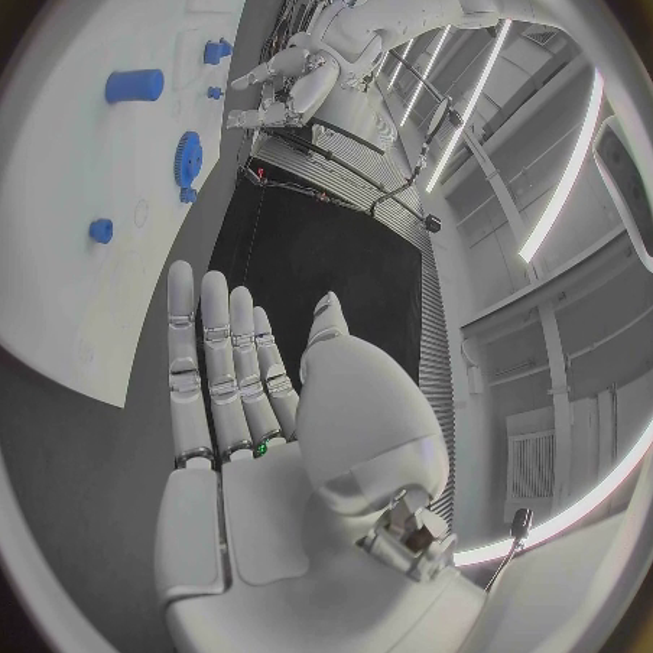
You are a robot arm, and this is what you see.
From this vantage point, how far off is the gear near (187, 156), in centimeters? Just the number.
16.7
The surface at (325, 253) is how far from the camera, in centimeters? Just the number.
96.5
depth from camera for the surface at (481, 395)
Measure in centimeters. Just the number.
185.9
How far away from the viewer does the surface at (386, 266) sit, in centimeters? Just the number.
117.0
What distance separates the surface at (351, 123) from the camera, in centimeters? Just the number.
59.3
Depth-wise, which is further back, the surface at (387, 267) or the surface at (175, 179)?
surface at (387, 267)
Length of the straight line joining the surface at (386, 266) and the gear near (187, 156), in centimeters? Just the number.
115.2
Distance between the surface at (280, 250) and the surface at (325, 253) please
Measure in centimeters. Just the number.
23.4
